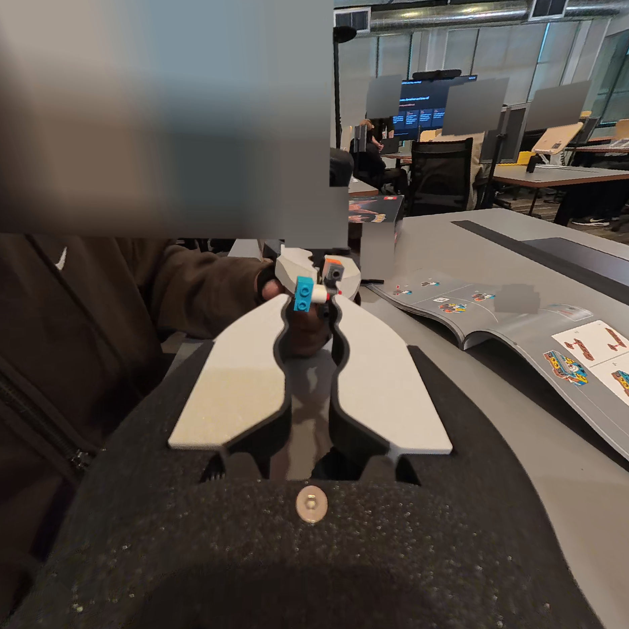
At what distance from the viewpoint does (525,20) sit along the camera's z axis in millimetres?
4760

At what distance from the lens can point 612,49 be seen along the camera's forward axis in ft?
16.302

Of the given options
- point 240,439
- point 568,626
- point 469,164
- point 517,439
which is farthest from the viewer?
point 469,164

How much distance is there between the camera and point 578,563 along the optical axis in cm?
14.8

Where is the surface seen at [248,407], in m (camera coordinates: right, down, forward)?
(-0.018, 0.025, 0.072)

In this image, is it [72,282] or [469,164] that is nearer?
[72,282]

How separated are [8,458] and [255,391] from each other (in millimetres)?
173

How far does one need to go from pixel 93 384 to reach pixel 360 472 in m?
0.221

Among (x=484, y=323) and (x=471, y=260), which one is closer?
(x=484, y=323)

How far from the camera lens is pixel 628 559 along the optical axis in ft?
0.485

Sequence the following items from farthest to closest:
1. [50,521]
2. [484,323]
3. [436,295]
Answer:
[436,295]
[484,323]
[50,521]

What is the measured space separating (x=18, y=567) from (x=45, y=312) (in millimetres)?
147

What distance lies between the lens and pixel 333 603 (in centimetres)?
3.9

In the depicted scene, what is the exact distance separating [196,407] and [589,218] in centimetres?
445.5

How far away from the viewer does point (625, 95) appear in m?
4.830

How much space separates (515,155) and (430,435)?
89.37 inches

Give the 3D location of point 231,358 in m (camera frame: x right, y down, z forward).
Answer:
(-0.027, 0.014, 0.087)

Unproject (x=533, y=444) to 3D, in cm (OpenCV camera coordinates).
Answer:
(16.4, 9.7, 20.4)

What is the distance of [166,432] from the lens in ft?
0.212

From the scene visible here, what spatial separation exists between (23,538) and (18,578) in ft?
0.058

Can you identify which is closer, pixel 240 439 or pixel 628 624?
pixel 240 439

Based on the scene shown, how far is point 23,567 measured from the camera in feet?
0.465

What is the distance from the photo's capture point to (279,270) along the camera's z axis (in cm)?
19.4
